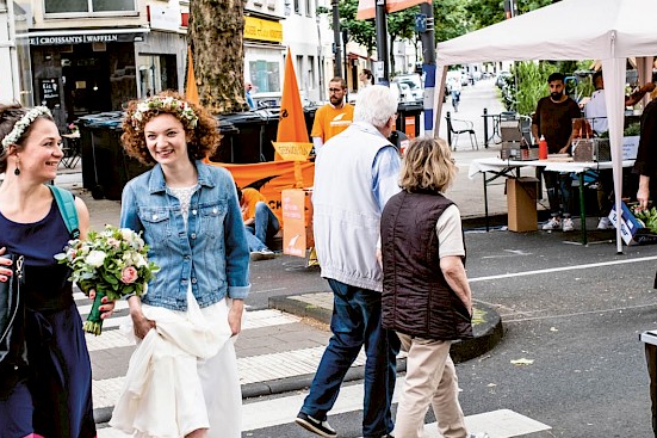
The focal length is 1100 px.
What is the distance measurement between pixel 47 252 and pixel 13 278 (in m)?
0.22

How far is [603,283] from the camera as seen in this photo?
10.2 m

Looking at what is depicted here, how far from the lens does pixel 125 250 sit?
3.97 metres

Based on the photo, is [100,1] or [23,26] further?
[100,1]

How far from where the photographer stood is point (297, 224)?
11.5m

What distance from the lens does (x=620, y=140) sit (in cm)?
1122

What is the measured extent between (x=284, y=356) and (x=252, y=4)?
40916 mm

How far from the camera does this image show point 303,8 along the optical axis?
59315 millimetres

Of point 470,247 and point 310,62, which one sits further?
point 310,62

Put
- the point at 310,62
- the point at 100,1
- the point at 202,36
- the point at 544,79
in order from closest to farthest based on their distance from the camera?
the point at 202,36
the point at 544,79
the point at 100,1
the point at 310,62

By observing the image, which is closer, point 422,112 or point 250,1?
point 422,112

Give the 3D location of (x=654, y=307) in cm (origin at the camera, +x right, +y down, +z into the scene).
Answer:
(265, 72, 897)

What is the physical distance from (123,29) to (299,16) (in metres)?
25.7

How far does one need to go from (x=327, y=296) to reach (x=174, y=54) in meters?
29.7

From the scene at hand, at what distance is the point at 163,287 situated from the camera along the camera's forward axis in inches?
173

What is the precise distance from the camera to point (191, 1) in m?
16.6

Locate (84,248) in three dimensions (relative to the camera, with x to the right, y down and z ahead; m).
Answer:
(-0.86, 0.11, 3.87)

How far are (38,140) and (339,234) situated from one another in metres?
2.10

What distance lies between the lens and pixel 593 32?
11.4 m

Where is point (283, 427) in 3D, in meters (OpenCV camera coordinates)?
(-0.26, 1.19, 6.23)

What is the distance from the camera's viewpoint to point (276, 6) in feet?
169

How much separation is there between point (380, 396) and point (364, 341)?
0.99 ft

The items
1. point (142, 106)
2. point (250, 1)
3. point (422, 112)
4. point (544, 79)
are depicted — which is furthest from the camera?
point (250, 1)
